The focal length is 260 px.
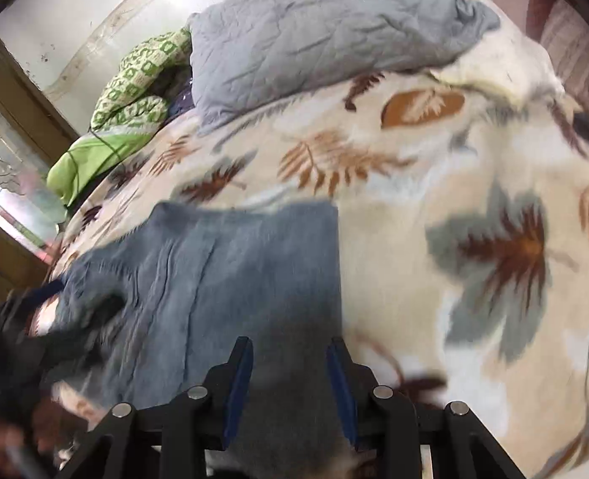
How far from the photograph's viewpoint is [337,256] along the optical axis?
18.3 centimetres

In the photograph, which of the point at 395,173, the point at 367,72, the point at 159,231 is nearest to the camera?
the point at 395,173

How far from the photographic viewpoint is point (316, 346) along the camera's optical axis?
0.498 ft

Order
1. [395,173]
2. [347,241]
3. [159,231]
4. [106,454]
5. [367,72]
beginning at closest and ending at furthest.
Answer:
[106,454]
[347,241]
[395,173]
[159,231]
[367,72]

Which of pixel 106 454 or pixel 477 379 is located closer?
pixel 106 454

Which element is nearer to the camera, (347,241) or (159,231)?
(347,241)

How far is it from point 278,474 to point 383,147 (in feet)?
1.067

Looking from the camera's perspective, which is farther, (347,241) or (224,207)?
(224,207)

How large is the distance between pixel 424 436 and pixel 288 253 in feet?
0.522

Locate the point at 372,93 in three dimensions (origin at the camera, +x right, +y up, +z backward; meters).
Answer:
(0.127, 0.245, -0.368)

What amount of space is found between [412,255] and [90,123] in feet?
2.767

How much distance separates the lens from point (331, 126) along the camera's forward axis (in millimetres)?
341

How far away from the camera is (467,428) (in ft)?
0.161

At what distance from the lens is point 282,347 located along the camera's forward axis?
0.514ft

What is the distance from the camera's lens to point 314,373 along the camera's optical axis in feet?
0.466

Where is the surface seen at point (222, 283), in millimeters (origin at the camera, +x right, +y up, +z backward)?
(-59, -35, -205)

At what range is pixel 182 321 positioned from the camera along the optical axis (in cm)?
19.6

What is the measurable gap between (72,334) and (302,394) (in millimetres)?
300

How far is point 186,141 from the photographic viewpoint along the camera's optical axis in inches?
20.40

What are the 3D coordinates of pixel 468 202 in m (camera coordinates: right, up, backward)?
(0.136, 0.034, -0.170)

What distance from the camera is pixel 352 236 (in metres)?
0.207

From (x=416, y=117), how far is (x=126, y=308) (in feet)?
1.403

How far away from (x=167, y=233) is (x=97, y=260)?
5.05 inches
